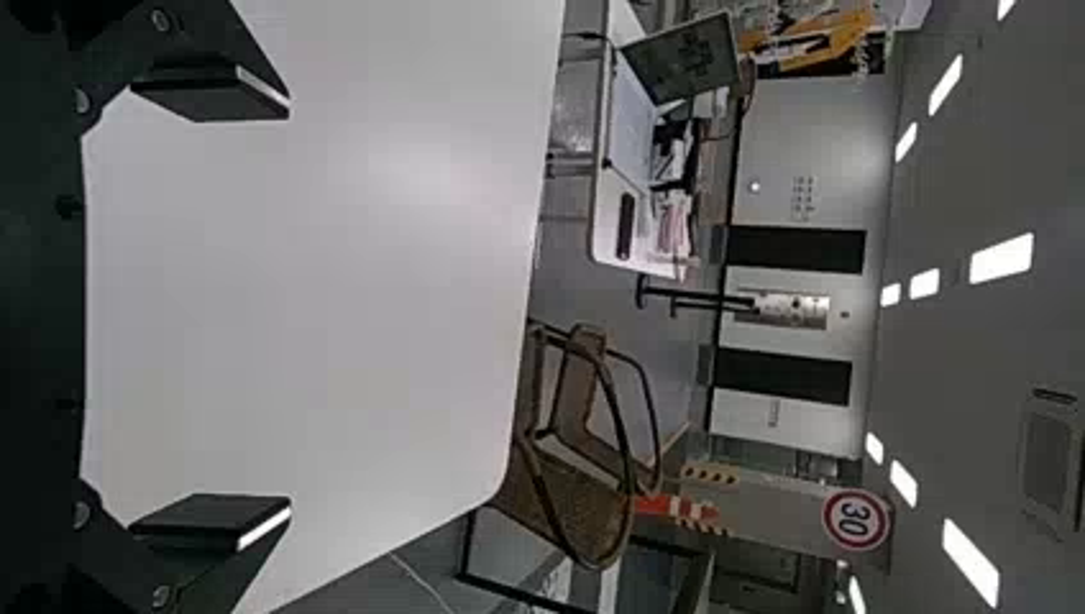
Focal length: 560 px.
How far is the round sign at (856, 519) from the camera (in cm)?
393.8
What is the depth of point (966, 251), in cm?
519.8
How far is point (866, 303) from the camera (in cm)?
898.1
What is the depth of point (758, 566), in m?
10.137
